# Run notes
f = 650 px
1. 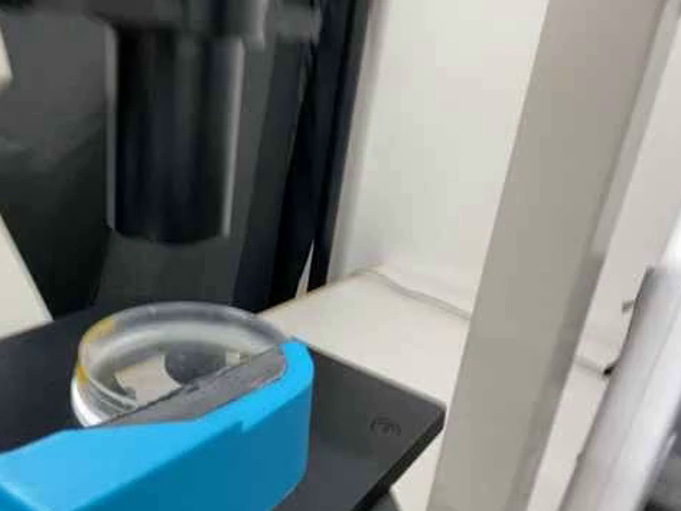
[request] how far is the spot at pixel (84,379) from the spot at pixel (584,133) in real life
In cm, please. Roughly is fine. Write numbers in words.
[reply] twenty centimetres
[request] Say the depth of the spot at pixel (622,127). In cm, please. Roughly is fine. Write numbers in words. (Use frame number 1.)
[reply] fourteen centimetres
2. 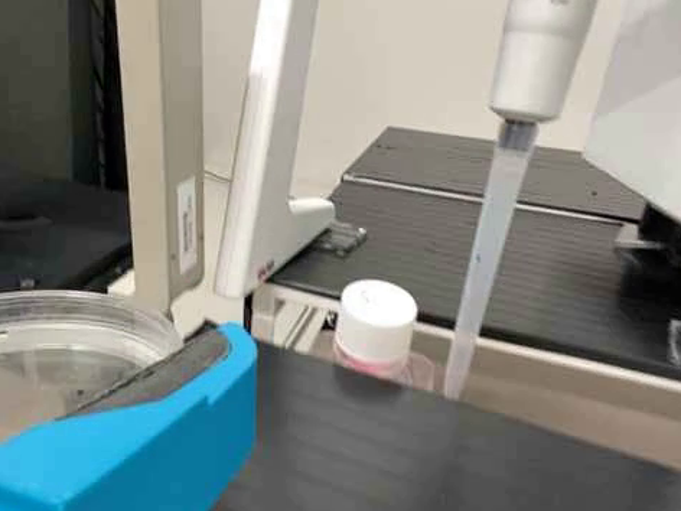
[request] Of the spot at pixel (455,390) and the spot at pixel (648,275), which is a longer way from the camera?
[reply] the spot at pixel (648,275)
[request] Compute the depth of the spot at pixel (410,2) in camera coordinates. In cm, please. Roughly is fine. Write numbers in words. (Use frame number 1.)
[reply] eighty-nine centimetres
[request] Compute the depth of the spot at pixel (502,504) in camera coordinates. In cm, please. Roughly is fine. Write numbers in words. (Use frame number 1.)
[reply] eighteen centimetres
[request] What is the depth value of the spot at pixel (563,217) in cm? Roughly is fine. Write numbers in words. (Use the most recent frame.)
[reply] fifty-eight centimetres
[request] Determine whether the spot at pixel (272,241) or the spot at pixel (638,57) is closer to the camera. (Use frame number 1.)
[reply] the spot at pixel (638,57)
